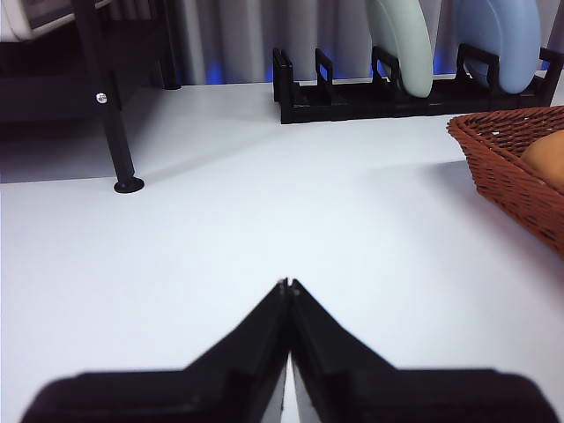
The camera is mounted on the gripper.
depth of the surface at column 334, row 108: 56 cm.
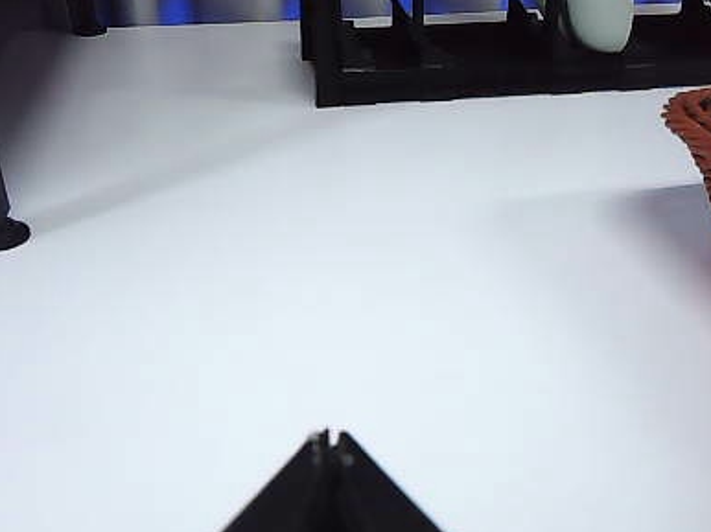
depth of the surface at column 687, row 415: 30 cm.
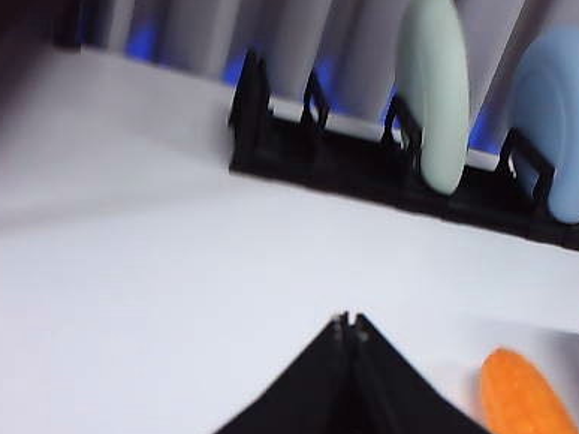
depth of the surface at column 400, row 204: 64 cm.
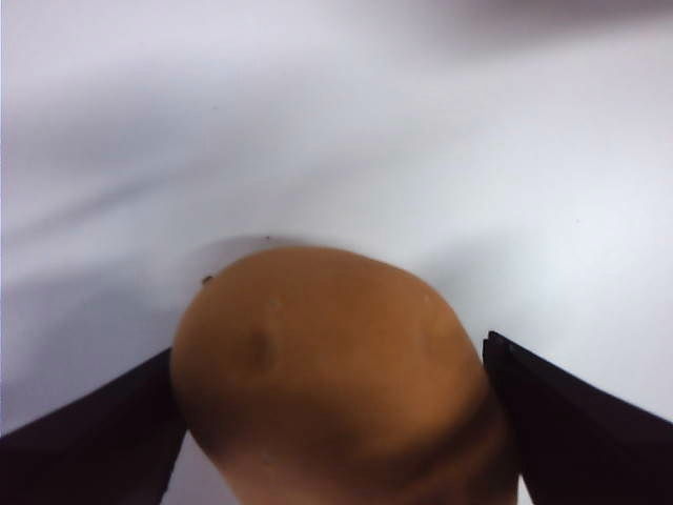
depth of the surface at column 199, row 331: 10 cm.
